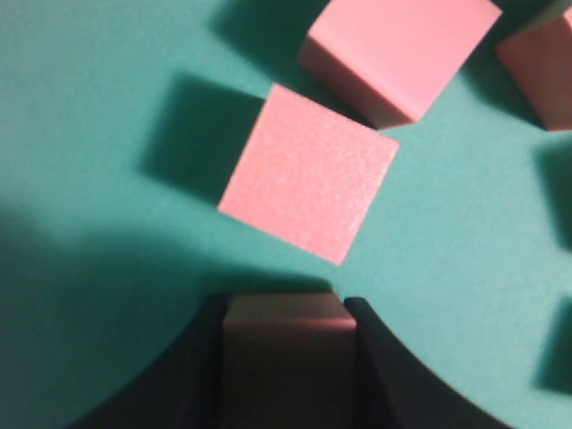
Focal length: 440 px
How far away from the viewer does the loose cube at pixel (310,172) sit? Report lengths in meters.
0.094 meters
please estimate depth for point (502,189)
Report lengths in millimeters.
130 millimeters
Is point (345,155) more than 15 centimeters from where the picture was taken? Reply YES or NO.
NO
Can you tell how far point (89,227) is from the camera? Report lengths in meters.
0.122 meters
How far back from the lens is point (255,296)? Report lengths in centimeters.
12.2 centimeters
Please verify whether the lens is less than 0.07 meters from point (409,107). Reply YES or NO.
NO
